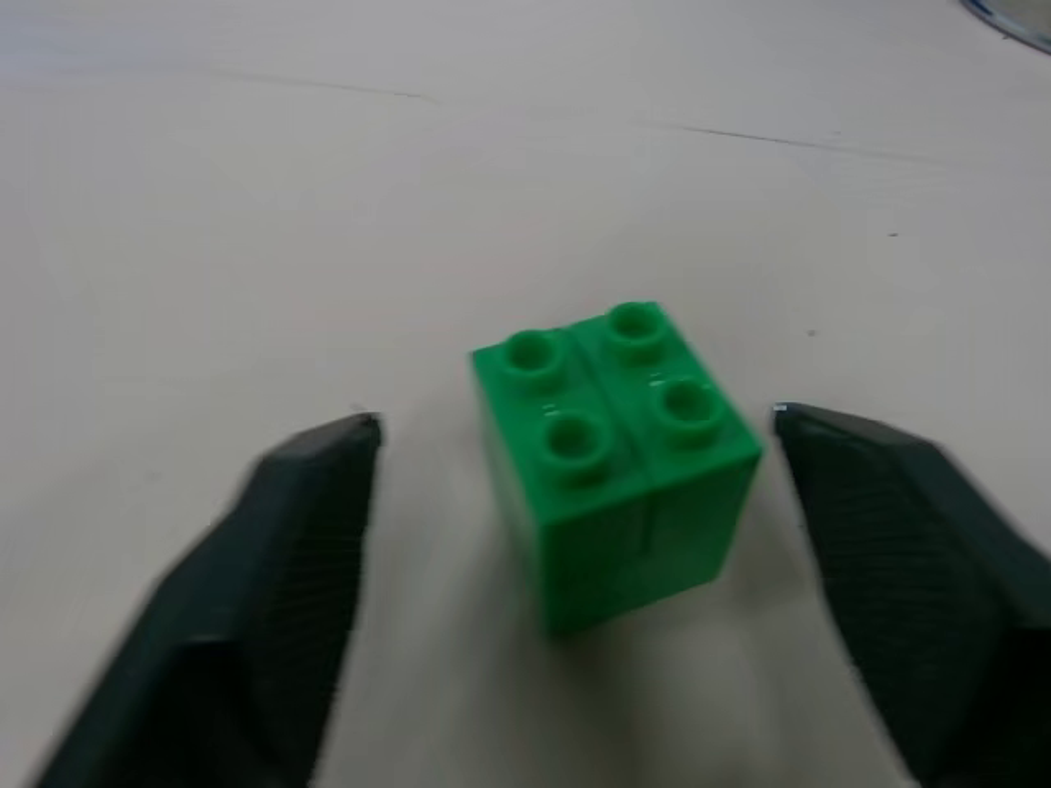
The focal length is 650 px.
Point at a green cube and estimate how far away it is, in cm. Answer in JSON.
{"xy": [616, 457], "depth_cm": 8.6}
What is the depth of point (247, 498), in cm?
6.9
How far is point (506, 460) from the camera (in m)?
0.092
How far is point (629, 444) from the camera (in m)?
0.088
